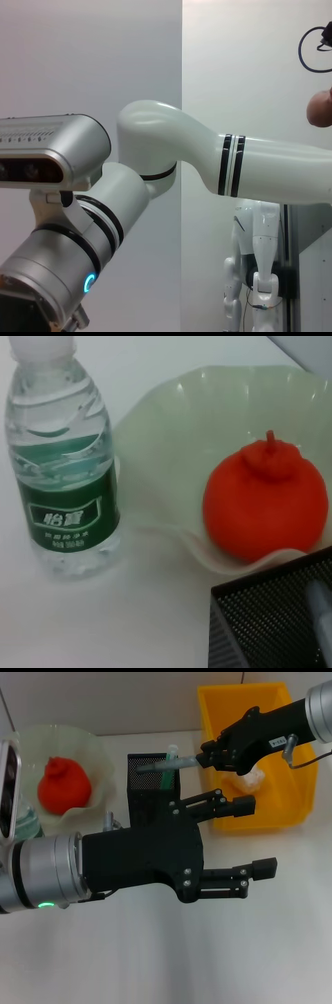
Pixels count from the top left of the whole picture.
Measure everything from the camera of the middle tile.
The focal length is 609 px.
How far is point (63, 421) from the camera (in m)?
0.339
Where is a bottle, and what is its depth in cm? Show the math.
Location: (61, 456)
Edges: (9, 449), (111, 434)
Span in pixels = sqrt((111 - 9)^2 + (449 - 434)^2) = 103 px
Physical span ≈ 5.8 cm
Depth = focal length * physical span / span in pixels = 609 * 5.8 / 103 = 34.3 cm
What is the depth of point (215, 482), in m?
0.414
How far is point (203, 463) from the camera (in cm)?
49.0
